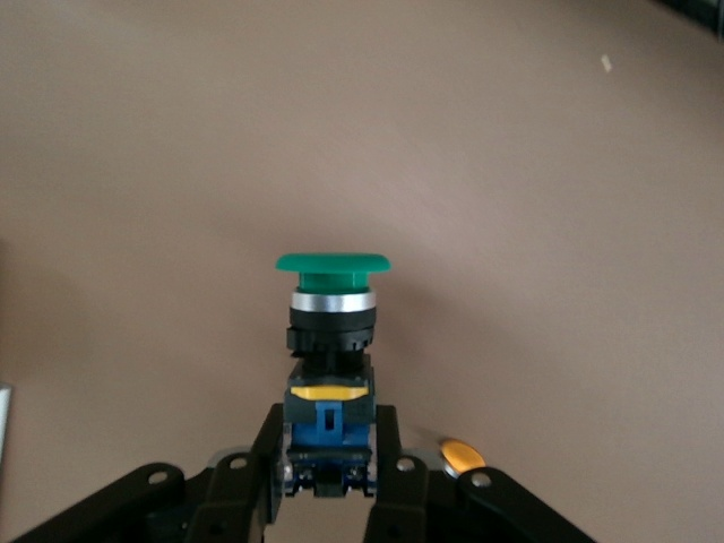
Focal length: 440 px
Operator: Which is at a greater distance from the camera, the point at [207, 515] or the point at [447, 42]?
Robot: the point at [447, 42]
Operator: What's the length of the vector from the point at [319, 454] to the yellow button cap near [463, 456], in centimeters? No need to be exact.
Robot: 29cm
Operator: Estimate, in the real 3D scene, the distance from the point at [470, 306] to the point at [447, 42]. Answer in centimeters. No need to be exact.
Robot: 23cm
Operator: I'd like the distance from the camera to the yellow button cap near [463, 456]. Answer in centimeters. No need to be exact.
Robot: 39cm
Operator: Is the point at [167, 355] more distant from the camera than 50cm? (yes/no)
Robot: no
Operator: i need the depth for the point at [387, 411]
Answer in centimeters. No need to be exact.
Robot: 16cm
